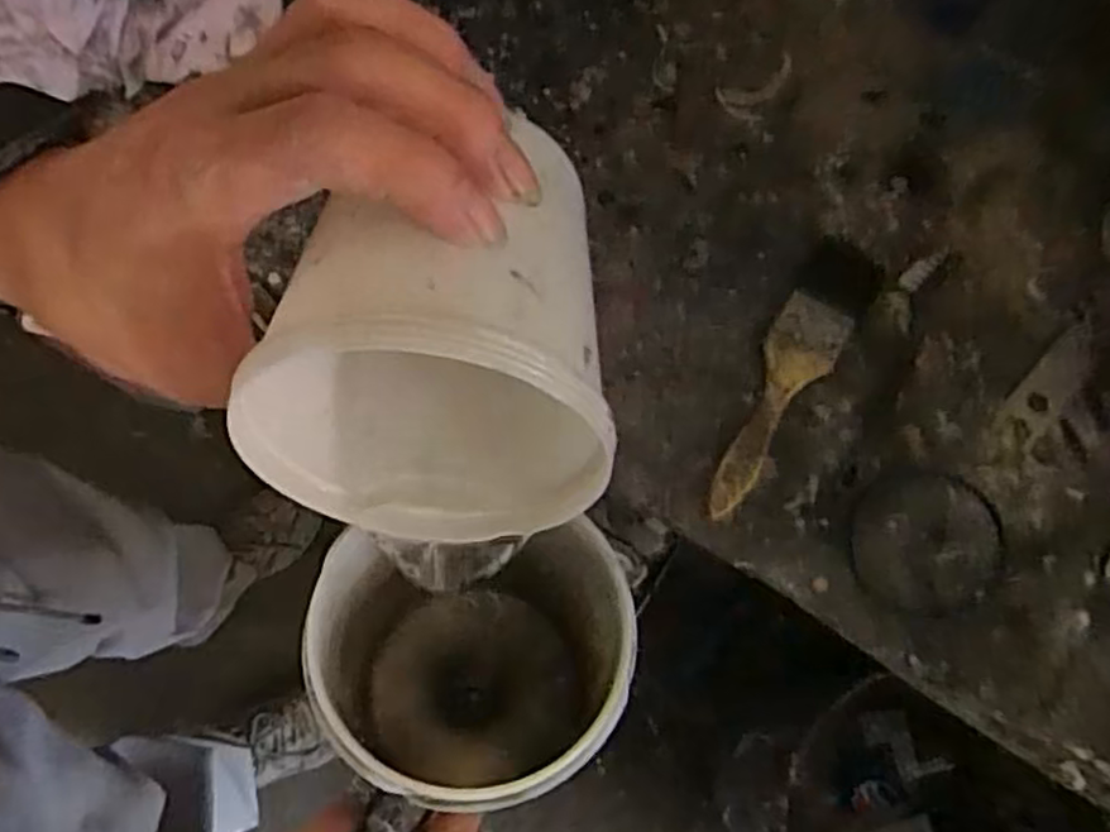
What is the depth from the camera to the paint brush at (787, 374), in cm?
54.7
